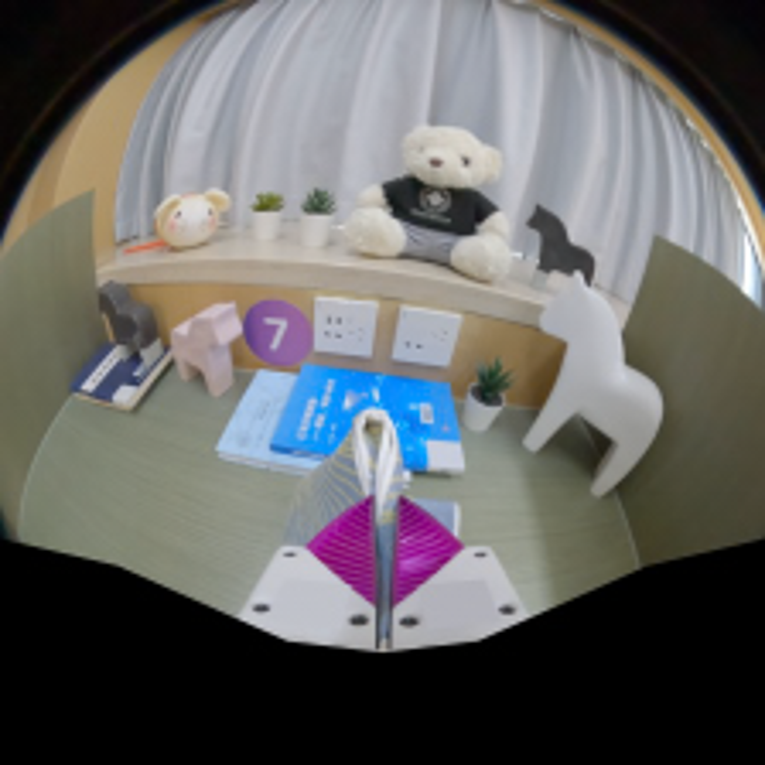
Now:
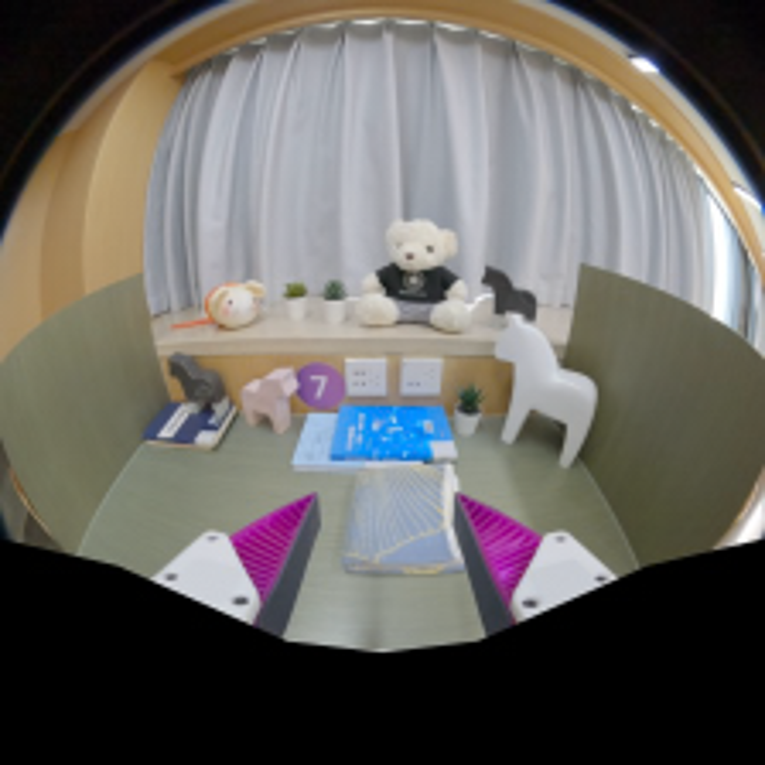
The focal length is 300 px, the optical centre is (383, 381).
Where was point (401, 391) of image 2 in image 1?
[393, 353]
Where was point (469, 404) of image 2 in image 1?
[490, 389]
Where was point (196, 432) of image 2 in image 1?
[117, 386]
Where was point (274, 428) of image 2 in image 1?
[209, 389]
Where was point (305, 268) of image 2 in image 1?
[295, 187]
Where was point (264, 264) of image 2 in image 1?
[243, 178]
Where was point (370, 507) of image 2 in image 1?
hidden
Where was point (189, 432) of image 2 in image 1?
[111, 385]
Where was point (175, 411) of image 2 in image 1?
[106, 357]
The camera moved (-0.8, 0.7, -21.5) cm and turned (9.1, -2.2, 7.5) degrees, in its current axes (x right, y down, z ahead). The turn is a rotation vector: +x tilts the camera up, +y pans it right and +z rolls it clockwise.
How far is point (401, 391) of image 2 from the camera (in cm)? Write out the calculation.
Match in image 1: (393, 353)
Lens distortion: small
With the camera's turn undone = (393, 353) rotated by (-9.1, 2.2, -7.5) degrees = (404, 399)
Shift in y = 399 - 391 = 8 px, too small to triangulate
Depth by eye: about 66.6 cm
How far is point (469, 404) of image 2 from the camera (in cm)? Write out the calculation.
Match in image 1: (490, 389)
Lens distortion: small
With the camera's turn undone = (490, 389) rotated by (-9.1, 2.2, -7.5) degrees = (508, 422)
Shift in x = 508 - 469 = 39 px
Pixels from centre = 508 - 383 = 125 px
Depth = (focal length * move right - pixels from centre * move ahead) / shift = (300 * (-0.8) - 125 * (-21.5)) / 39 = (-240 - (-2687.5)) / 39 = 2447.5 / 39 = 62.8 cm
